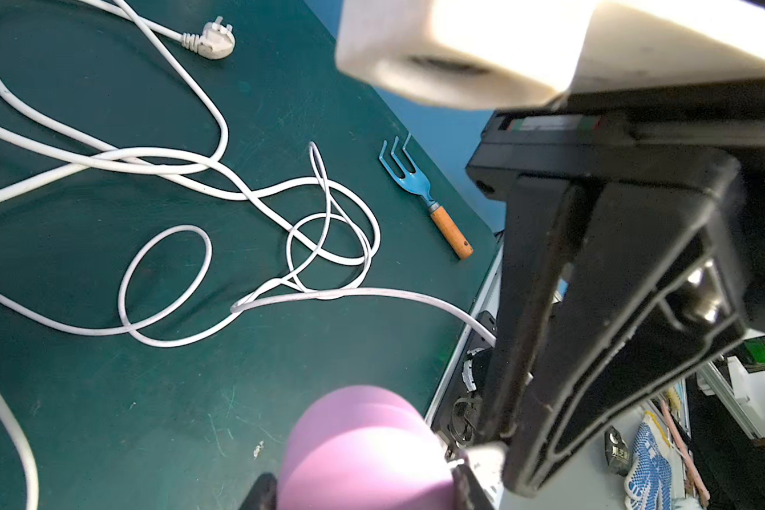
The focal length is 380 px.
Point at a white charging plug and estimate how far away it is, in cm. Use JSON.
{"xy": [213, 45], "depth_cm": 41.6}
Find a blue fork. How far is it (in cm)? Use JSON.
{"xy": [410, 181], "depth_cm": 56.0}
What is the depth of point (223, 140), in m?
0.39
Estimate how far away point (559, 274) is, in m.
0.11
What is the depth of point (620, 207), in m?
0.10
